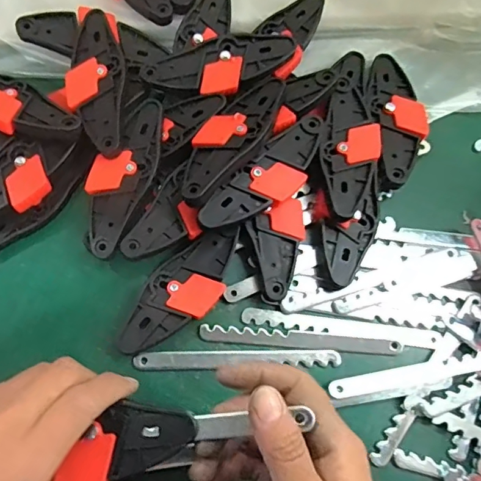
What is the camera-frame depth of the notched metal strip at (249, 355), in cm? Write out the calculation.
Opposite edges: (131, 362), (340, 358)
Physical size across the view ≈ 15.2 cm
Apparent size = sqrt((340 - 131)^2 + (362 - 358)^2) = 209 px
Focal length ≈ 460 px
Distance = focal length * physical size / apparent size = 460 * 15.2 / 209 = 33.5 cm
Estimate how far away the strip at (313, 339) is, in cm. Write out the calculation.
Opposite edges: (198, 332), (403, 348)
Physical size across the view ≈ 15.1 cm
Apparent size = sqrt((403 - 198)^2 + (348 - 332)^2) = 206 px
Distance = focal length * physical size / apparent size = 460 * 15.1 / 206 = 33.7 cm
